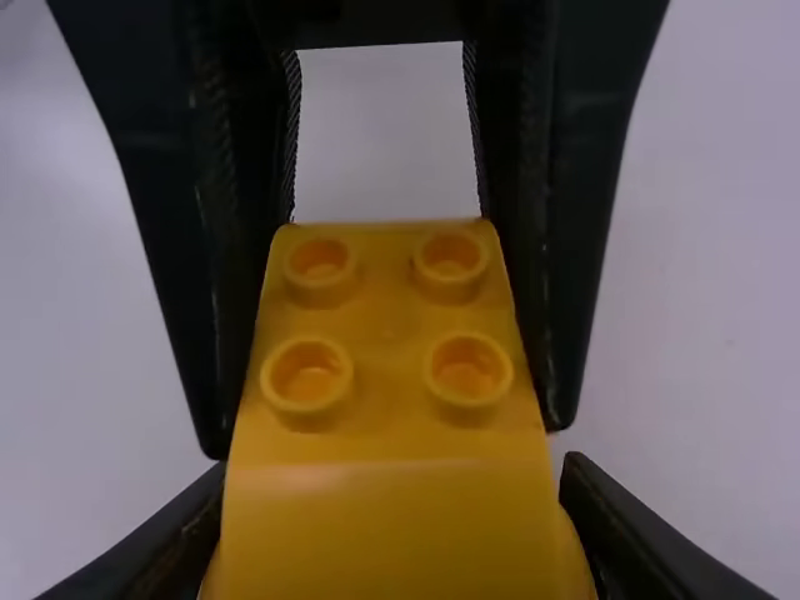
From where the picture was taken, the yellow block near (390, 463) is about 2.0 in away.
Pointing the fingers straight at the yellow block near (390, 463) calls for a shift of 0.1 in left and 1.4 in up.
